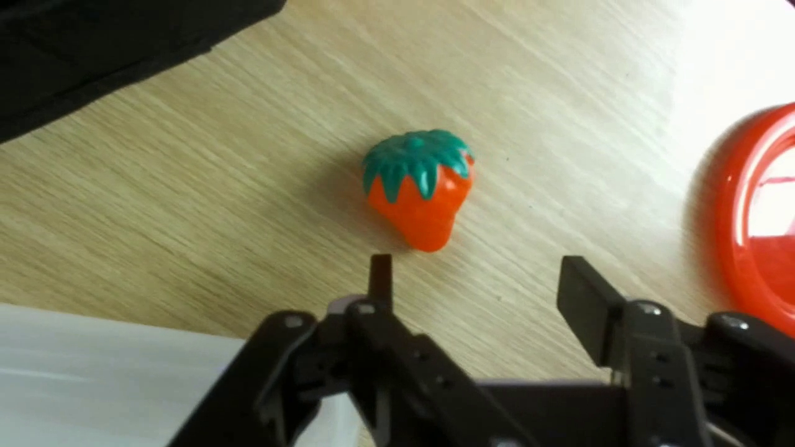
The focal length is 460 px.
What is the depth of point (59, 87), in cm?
15.8
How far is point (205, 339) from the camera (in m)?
0.183
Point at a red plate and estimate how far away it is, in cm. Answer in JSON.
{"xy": [739, 248], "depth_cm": 23.2}
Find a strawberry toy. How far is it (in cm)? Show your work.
Position in the image: (418, 192)
Edges: (363, 159), (461, 204)
Apparent span = √((461 − 363)² + (204 − 159)²) = 108 px
Actual span ≈ 4.2 cm
Depth = focal length × actual span ÷ apparent span = 460 × 4.2 ÷ 108 = 17.9 cm
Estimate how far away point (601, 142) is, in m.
0.222
